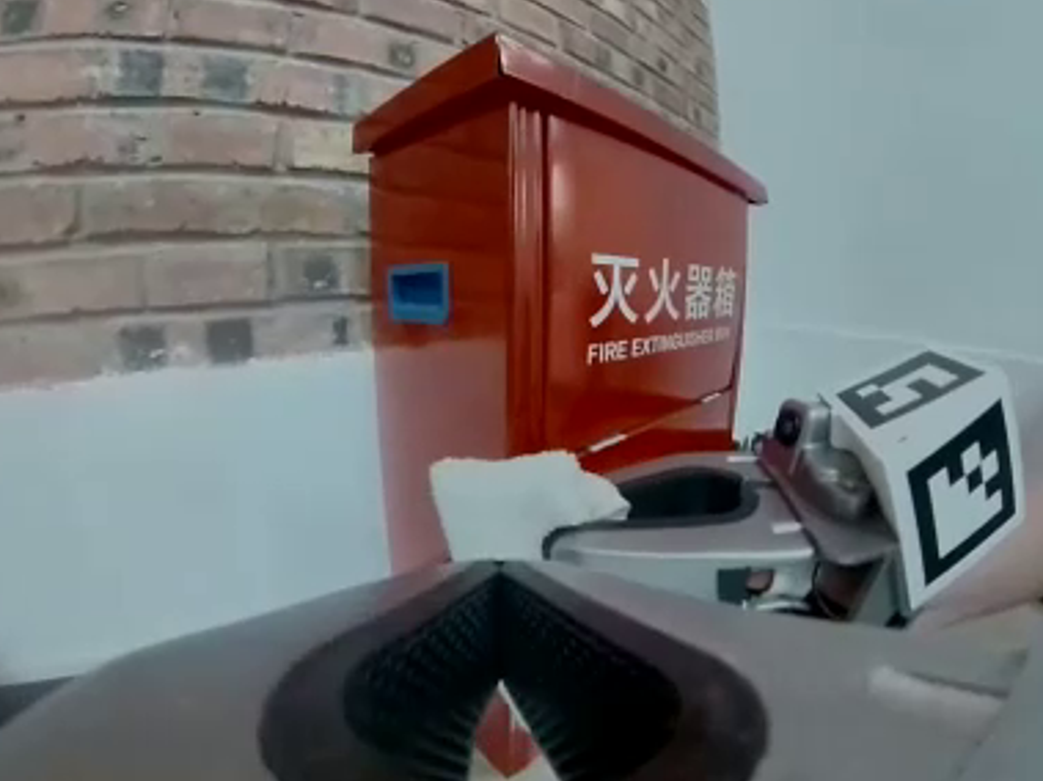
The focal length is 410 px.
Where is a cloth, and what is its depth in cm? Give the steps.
Position in the image: (510, 499)
Edges: (437, 513), (624, 499)
Size in the image = √((624 - 437)² + (513 - 499)²) = 188 px
Physical size ≈ 8.1 cm
Distance from the camera = focal length · physical size / size in the image = 410 · 8.1 / 188 = 17.7 cm
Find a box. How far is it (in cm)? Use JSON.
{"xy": [554, 312], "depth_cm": 21.7}
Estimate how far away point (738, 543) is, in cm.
13.2
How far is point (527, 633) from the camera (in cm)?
9.1
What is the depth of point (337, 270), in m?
0.401
